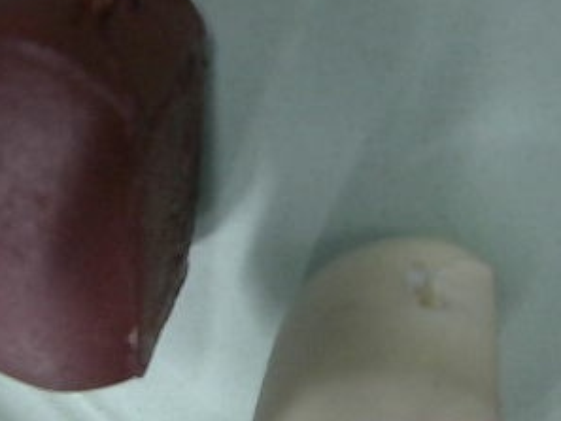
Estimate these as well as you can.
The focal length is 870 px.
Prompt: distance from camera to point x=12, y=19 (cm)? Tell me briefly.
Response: Looking through the camera, point x=12, y=19 is about 10.7 centimeters away.

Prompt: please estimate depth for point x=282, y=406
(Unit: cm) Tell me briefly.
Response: Point x=282, y=406 sits 13.5 centimeters from the camera.

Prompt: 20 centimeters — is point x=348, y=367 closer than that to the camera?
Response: Yes

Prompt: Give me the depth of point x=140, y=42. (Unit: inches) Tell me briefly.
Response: The range from the camera to point x=140, y=42 is 4.5 inches.

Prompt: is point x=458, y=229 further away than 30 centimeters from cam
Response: No

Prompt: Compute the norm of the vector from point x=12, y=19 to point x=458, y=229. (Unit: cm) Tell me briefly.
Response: Taking depth into account, point x=12, y=19 and point x=458, y=229 are 8.0 centimeters apart.

